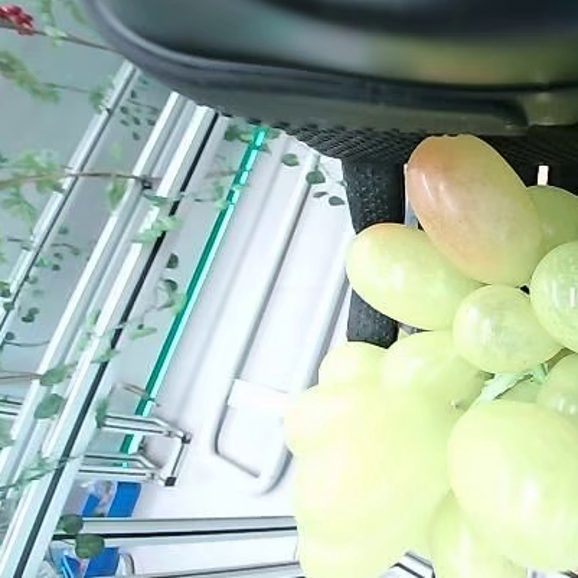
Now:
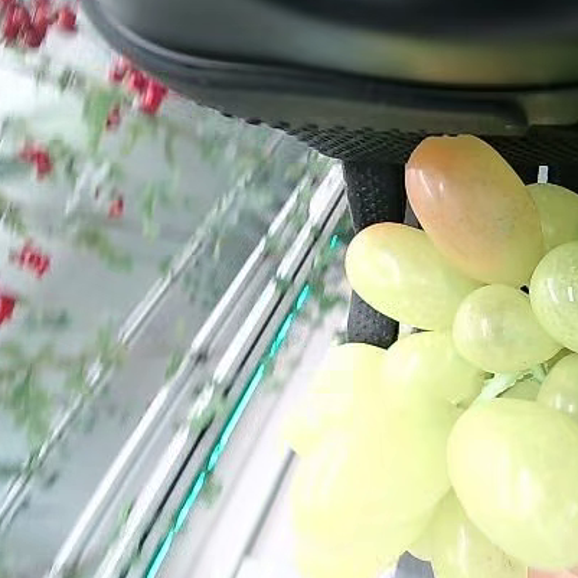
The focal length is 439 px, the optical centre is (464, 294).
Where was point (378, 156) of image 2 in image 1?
on the gripper
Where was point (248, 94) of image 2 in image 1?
on the gripper
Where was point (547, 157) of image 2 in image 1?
on the gripper
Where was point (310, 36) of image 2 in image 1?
on the gripper
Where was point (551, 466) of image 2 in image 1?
moved
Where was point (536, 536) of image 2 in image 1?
moved
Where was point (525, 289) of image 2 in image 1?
moved
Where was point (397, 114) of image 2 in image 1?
on the gripper
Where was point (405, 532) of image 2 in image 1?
on the gripper
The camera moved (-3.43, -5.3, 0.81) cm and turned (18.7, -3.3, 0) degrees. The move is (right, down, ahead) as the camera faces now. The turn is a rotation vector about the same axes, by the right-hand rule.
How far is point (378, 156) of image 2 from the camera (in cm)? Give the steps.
Match in image 1: it moves with the camera, so can't triangulate
Depth by eye ≈ 9.4 cm
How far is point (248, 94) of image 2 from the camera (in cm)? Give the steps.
Match in image 1: it moves with the camera, so can't triangulate
Depth by eye ≈ 5.8 cm
